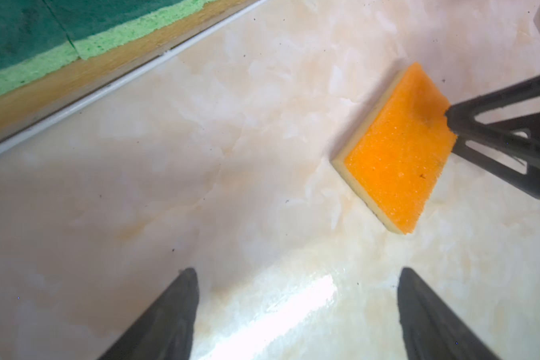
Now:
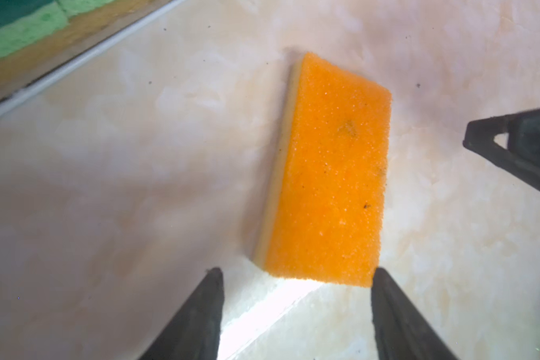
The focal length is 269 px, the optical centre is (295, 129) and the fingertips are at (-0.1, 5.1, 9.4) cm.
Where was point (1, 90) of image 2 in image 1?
[161, 48]
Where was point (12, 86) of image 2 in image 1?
[165, 46]
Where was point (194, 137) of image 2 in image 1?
[273, 98]
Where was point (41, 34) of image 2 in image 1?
[188, 13]
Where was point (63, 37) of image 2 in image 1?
[198, 16]
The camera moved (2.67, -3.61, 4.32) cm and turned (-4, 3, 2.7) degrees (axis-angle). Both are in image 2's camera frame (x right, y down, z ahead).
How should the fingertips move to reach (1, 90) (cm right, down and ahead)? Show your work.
Same point in image 1: (161, 48)
Lens distortion: small
Without the rotation = (161, 48) rotated by (4, -3, -2.7) degrees = (135, 32)
Shift in x = 135 - 1 = 134 px
Pixels from centre = 135 - 295 = -160 px
Depth = (focal length × move right - pixels from centre × move ahead) / shift = (269 × 2.67 - (-160) × 4.32) / 134 = (718.23 - (-691.2)) / 134 = 1409.43 / 134 = 10.5 cm
Right of the camera = (x - centre x) × depth / focal length = (1 - 295) × 10.5 / 269 = -11.5 cm
Down from the camera = (y - centre y) × depth / focal length = (90 - 129) × 10.5 / 269 = -1.5 cm
Offset = (right, down, depth) - fingertips = (-11.5, -1.5, 10.5) - (-0.1, 5.1, 9.4) = (-11.4, -6.6, 1.1) cm
If I closed now, would that point be between the fingertips? no
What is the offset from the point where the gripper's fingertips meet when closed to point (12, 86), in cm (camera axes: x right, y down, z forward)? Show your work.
Same point in image 1: (165, 46)
Lens distortion: small
Without the rotation = (165, 46) rotated by (4, -3, -2.7) degrees = (139, 29)
Shift in x = 139 - 12 = 127 px
Pixels from centre = 139 - 295 = -156 px
Depth = (focal length × move right - pixels from centre × move ahead) / shift = (269 × 2.67 - (-156) × 4.32) / 127 = (718.23 - (-673.92)) / 127 = 1392.15 / 127 = 11.0 cm
Right of the camera = (x - centre x) × depth / focal length = (12 - 295) × 11.0 / 269 = -11.6 cm
Down from the camera = (y - centre y) × depth / focal length = (86 - 129) × 11.0 / 269 = -1.8 cm
Offset = (right, down, depth) - fingertips = (-11.6, -1.8, 11.0) - (-0.1, 5.1, 9.4) = (-11.5, -6.9, 1.6) cm
If I closed now, would that point be between the fingertips? no
